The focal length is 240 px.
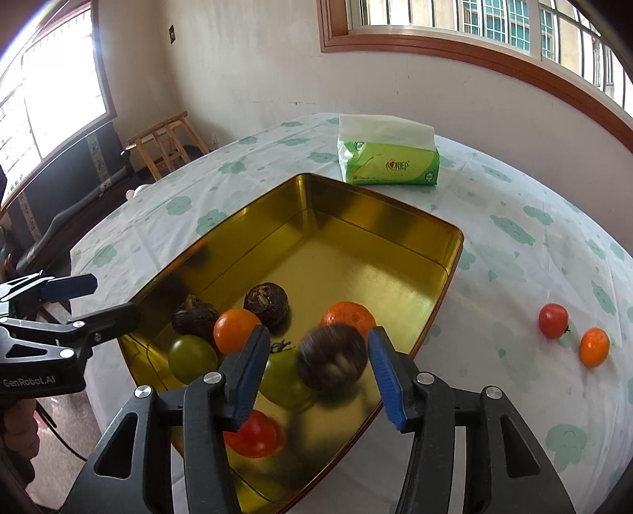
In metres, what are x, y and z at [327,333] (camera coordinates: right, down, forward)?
(0.005, 0.035, 0.128)

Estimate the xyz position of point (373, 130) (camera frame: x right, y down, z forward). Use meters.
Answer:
(0.072, -0.176, 0.270)

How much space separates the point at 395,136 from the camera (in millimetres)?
268

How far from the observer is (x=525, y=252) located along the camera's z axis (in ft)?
0.69

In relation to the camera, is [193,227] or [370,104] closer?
[193,227]

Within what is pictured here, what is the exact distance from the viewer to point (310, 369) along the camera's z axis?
0.401 feet

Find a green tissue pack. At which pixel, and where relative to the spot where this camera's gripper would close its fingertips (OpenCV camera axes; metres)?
(388, 162), offset (0.089, -0.170, 0.150)

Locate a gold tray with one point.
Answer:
(380, 222)

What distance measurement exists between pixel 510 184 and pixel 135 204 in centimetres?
69.7

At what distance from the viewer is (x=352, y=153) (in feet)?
0.94

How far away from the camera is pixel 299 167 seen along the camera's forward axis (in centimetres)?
36.4

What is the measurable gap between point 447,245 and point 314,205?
5.74 inches

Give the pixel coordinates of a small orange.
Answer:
(594, 346)

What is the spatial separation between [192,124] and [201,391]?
8.791 ft

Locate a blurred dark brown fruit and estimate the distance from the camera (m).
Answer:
(331,358), 0.121 m

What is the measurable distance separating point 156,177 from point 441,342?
136.7cm

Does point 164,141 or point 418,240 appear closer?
point 418,240

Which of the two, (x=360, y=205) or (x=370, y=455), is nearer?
(x=370, y=455)

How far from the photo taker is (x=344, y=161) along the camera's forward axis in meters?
0.29

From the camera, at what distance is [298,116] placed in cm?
100.3

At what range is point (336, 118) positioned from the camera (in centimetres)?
55.8

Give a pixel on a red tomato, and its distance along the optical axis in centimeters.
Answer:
(253, 433), 10.9 centimeters
